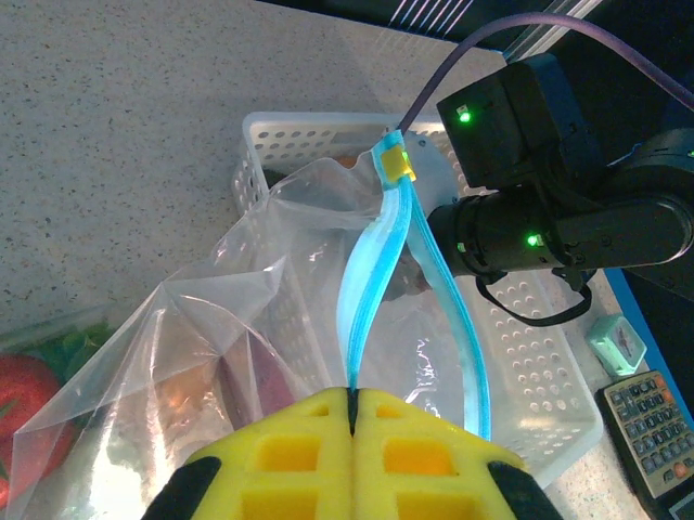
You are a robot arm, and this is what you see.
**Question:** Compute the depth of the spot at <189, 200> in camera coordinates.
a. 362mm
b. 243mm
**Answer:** a

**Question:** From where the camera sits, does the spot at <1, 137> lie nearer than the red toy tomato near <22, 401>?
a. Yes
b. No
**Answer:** b

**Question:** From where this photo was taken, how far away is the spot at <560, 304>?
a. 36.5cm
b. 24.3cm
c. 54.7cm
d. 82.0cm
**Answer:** c

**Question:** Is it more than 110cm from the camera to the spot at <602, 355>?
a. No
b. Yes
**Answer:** a

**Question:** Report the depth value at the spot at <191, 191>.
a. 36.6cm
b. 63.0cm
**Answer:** a

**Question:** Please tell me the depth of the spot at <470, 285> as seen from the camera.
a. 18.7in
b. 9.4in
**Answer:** a

